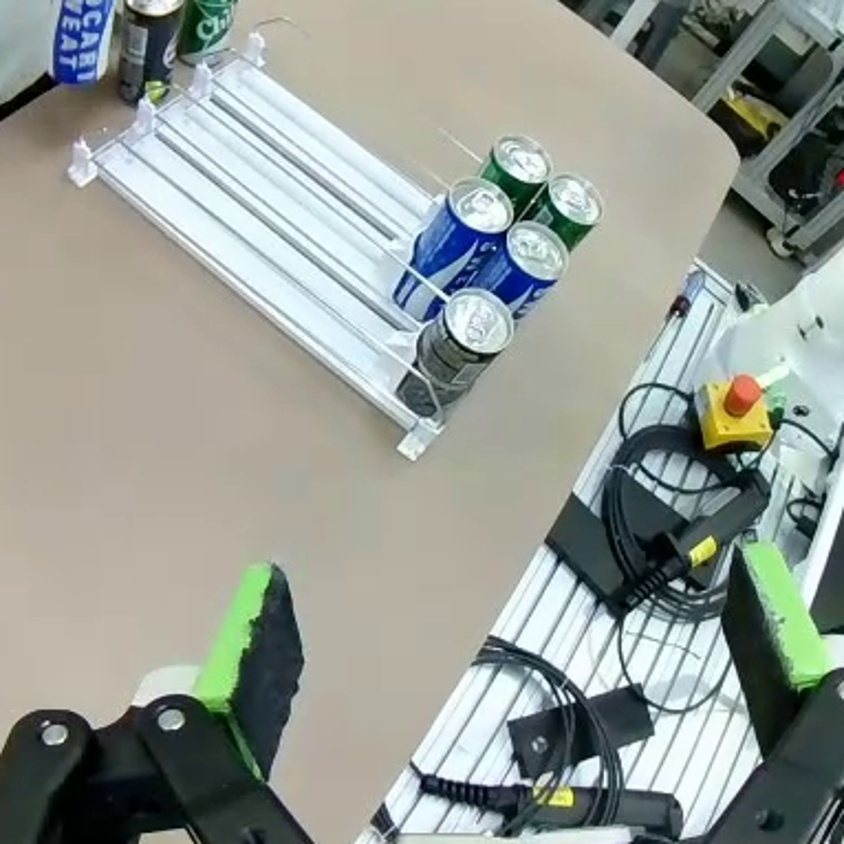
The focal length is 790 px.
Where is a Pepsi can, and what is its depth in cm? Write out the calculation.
Position in the image: (474, 217)
Endpoints: (426, 230), (477, 268)
Span in the image = sqrt((477 - 426)**2 + (268 - 230)**2) = 64 px
True span ~ 4.9 cm
Distance = focal length * true span / span in the image = 790 * 4.9 / 64 = 60.5 cm
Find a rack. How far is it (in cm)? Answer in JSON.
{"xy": [258, 186], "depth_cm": 68.2}
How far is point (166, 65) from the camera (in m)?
0.647
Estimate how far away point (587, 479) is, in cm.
85.7
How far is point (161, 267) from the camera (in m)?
0.611
